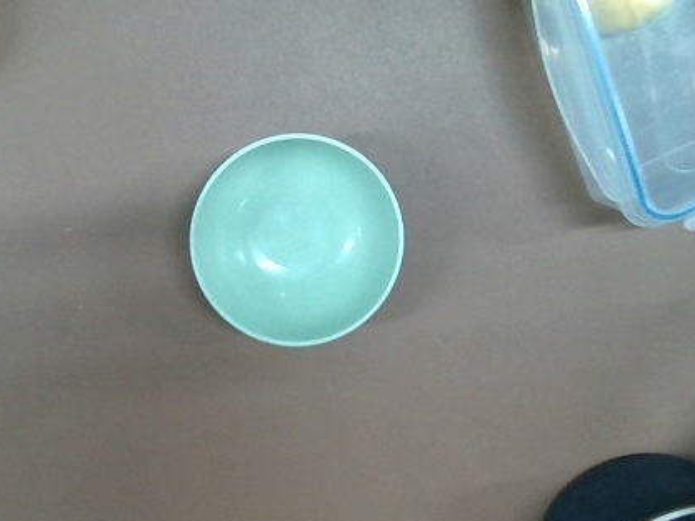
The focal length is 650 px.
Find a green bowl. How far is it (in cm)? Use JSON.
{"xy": [295, 228], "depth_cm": 44.9}
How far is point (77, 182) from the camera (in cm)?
44.9
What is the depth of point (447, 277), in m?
0.468
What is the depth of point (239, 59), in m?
0.423
